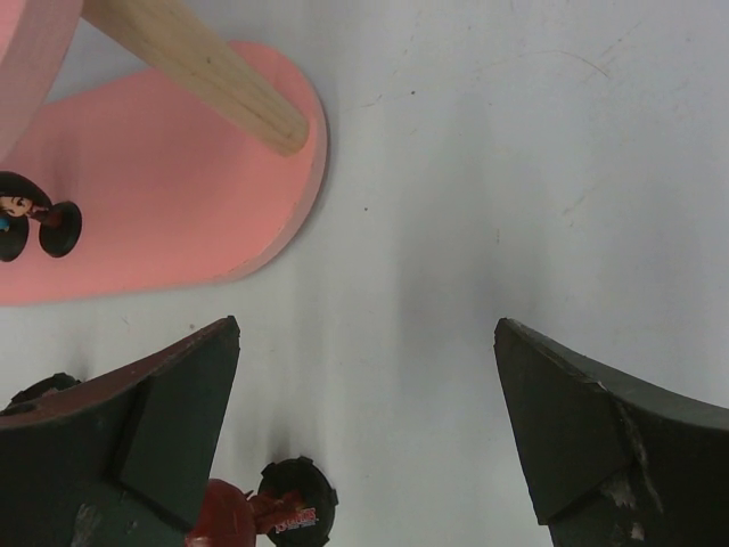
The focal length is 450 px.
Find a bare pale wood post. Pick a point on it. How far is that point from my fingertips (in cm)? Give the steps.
Where the fingertips would meet: pixel (366, 327), depth ≈ 14.9 cm
Bare pale wood post: pixel (161, 31), depth ≈ 17.8 cm
Forward = object depth − fingertip depth = 17.8 − 14.9 = 2.9 cm
Right of the fingertips ≈ -8.3 cm
Down from the fingertips ≈ -11.6 cm
Straight-line distance = √(forward² + right² + down²) = √(2.9² + (-8.3)² + (-11.6)²) = 14.6 cm
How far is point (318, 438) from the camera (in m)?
0.283
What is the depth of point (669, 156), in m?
0.234
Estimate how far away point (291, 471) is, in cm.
28.0
